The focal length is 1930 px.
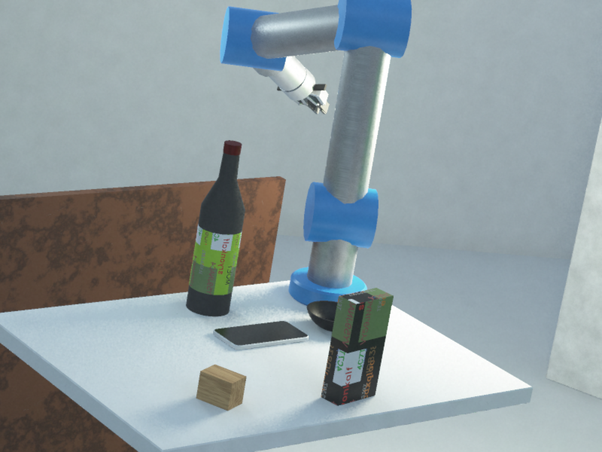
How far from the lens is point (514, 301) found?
5.773 meters

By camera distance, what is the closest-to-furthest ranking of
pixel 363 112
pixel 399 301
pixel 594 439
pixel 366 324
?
pixel 366 324, pixel 363 112, pixel 594 439, pixel 399 301

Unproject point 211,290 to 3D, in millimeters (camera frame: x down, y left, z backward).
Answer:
(110, 152, -3301)

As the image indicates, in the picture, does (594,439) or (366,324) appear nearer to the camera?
(366,324)

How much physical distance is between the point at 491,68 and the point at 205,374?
10.429ft

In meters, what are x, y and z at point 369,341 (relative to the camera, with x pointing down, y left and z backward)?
(0.182, -0.107, -3.041)

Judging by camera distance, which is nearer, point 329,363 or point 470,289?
point 329,363

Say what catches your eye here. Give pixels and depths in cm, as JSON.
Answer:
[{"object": "bottle", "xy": [217, 240], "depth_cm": 327.3}, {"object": "box", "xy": [357, 346], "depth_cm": 302.1}]

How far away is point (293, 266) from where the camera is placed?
226.65 inches

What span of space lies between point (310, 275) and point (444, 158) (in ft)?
8.629

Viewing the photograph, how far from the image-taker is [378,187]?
19.776ft

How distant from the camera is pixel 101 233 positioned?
352.8cm

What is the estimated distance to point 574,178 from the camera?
20.196ft

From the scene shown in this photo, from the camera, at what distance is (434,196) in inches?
239.30

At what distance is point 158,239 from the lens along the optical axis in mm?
3613

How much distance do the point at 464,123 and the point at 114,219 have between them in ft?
8.660

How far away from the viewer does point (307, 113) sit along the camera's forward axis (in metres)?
5.898

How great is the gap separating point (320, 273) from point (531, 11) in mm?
2684
